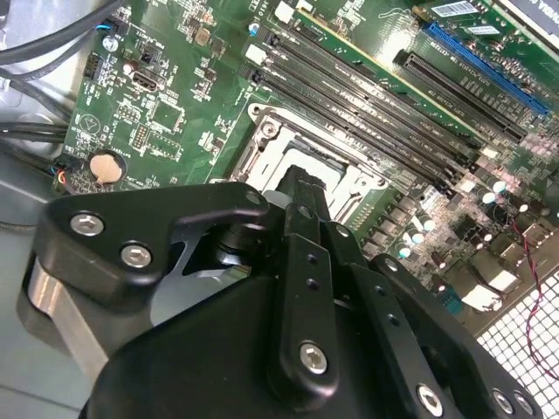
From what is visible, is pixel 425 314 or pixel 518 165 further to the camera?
pixel 518 165

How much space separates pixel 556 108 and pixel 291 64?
14.6 centimetres

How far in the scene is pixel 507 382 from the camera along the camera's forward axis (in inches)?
3.25

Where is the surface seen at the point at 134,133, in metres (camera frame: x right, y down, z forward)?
(-0.089, -0.047, 0.216)

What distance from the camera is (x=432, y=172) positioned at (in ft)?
0.75

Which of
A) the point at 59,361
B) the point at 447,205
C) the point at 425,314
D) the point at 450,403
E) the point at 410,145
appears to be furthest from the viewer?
the point at 447,205

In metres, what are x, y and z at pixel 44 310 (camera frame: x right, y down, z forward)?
(-0.049, 0.022, 0.072)

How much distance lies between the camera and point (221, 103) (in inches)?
8.16

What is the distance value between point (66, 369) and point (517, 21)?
9.24 inches

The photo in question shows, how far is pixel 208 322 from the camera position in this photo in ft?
0.22

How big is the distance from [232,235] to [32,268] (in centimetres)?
5.1

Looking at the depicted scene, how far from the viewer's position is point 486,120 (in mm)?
201

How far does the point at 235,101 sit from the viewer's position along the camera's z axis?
20.7cm

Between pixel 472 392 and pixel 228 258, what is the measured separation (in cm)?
7.1

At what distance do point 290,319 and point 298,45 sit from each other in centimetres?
16.4

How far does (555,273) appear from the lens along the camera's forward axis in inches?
8.60

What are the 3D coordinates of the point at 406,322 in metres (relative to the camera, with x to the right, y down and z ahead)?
(0.031, 0.028, 0.084)

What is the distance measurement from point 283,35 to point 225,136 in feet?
0.22

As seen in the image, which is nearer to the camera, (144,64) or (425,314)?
(425,314)

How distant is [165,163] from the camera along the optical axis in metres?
0.23

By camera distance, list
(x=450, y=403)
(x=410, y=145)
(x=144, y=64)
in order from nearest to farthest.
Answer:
1. (x=450, y=403)
2. (x=144, y=64)
3. (x=410, y=145)

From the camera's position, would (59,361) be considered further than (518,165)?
No

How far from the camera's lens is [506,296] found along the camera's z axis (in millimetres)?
239
